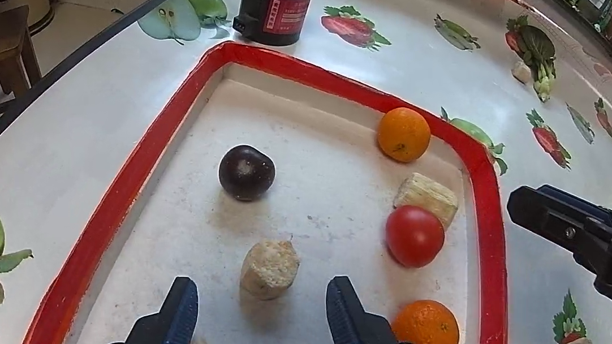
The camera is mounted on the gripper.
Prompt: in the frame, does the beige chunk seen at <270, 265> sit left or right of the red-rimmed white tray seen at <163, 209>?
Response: right

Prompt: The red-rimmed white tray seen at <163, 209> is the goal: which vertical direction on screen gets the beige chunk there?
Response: up

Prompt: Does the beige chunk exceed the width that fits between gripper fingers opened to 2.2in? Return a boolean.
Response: false

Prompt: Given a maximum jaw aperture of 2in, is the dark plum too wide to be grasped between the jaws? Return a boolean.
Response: false

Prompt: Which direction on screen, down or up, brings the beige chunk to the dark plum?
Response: up

